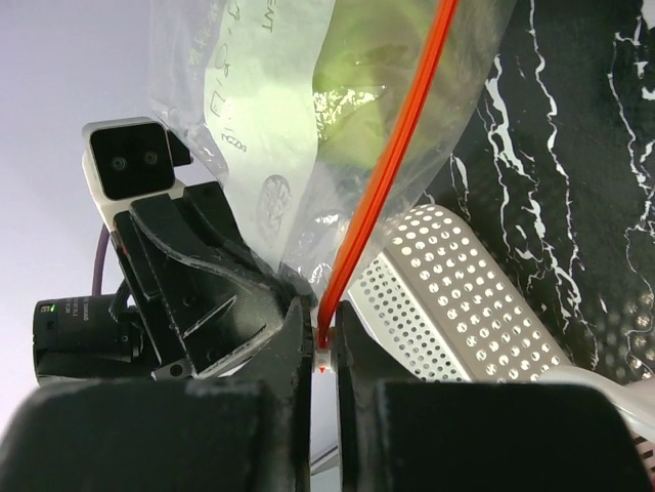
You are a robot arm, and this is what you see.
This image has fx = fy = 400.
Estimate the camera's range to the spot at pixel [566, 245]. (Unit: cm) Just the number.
25.2
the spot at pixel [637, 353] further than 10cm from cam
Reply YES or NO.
YES
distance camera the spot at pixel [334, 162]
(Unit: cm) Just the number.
12.8
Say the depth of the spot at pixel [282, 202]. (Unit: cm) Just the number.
14.0
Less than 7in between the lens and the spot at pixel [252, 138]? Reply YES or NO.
YES
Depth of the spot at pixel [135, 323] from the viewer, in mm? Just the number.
264
